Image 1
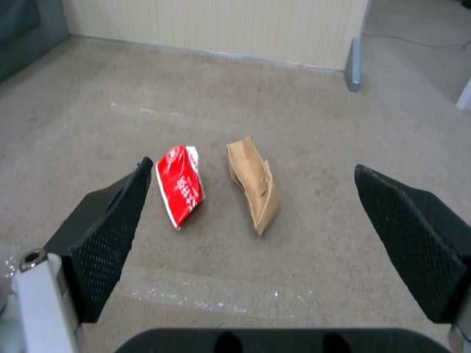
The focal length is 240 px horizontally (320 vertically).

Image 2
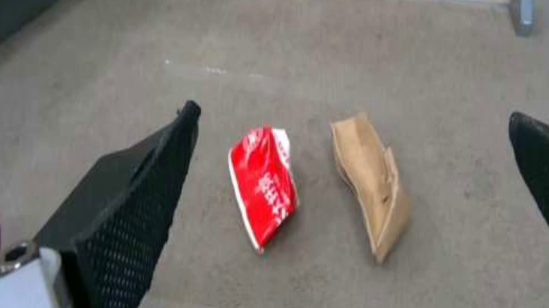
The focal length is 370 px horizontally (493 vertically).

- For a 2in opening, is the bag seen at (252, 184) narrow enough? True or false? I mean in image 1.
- False.
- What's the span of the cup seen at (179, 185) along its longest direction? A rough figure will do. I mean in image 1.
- 6in.
